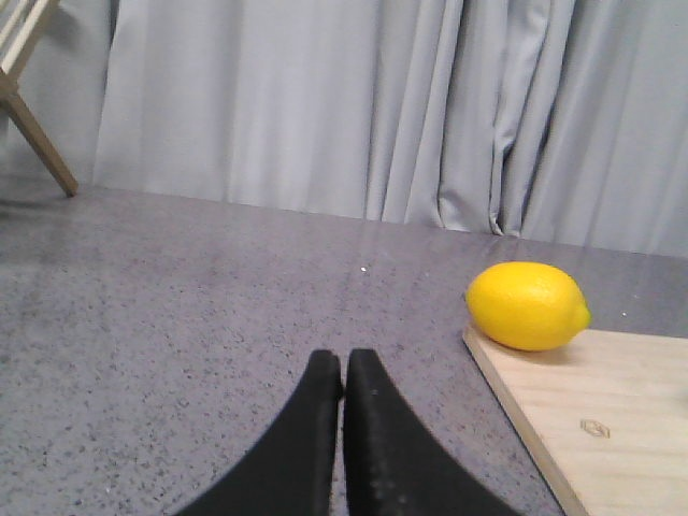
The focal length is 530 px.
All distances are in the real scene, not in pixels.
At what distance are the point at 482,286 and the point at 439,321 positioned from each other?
84 mm

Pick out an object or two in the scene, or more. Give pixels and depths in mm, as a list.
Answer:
- grey counter [162,312]: 430 mm

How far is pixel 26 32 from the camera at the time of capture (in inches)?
21.64

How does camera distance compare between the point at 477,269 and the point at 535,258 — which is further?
the point at 535,258

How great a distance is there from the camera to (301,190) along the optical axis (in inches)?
30.06

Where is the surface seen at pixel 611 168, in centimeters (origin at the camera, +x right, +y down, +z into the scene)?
(40.2, -10.3, 80.7)

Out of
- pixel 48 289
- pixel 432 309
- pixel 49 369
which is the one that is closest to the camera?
pixel 49 369

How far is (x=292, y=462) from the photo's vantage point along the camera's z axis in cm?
7.3

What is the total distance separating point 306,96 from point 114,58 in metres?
0.249

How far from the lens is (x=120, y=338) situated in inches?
15.16

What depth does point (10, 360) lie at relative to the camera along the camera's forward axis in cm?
34.3

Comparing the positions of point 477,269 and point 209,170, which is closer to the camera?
point 477,269

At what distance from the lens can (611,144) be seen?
2.604ft

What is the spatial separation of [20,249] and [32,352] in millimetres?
193

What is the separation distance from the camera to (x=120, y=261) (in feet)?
1.680

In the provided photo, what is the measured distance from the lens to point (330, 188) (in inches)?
30.05

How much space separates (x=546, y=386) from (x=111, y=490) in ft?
0.895

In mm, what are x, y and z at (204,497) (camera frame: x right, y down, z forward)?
(-17, 32, 65)
